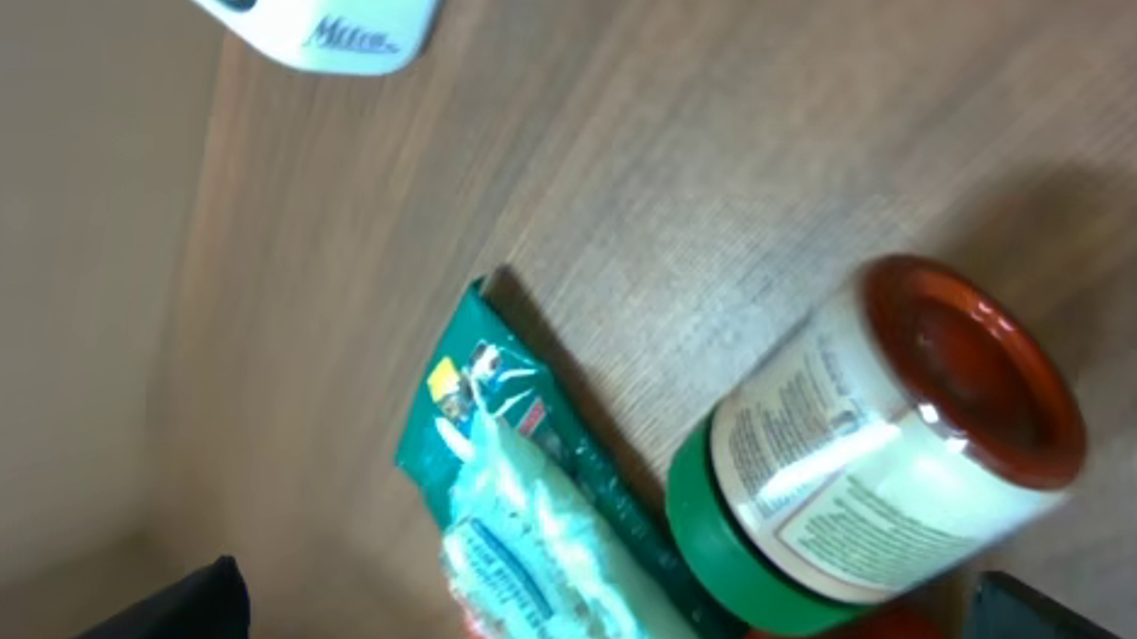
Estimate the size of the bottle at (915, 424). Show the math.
Physical size ≈ 9.8 cm
Edge pixels: (714, 597), (1024, 331)
Size in the image = √((1024 - 714)² + (597 - 331)²) = 408 px
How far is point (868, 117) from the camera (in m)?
0.211
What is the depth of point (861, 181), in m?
0.217
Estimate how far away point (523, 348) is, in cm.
31.8
